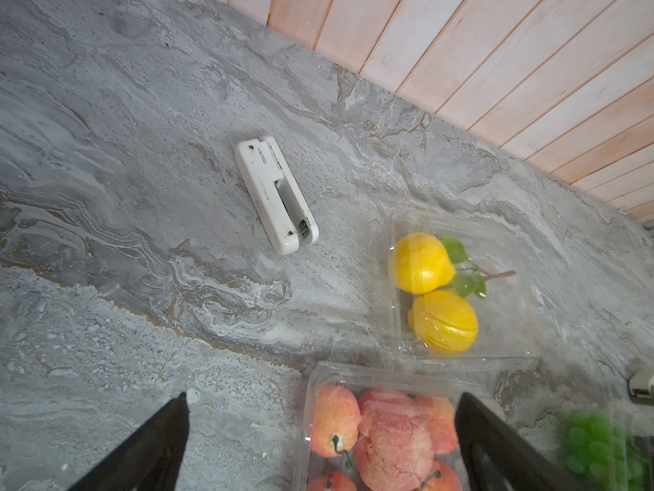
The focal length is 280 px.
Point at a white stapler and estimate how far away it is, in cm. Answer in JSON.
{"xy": [274, 191], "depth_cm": 24.5}
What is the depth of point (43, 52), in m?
0.232
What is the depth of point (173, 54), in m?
0.278
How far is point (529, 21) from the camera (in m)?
0.310
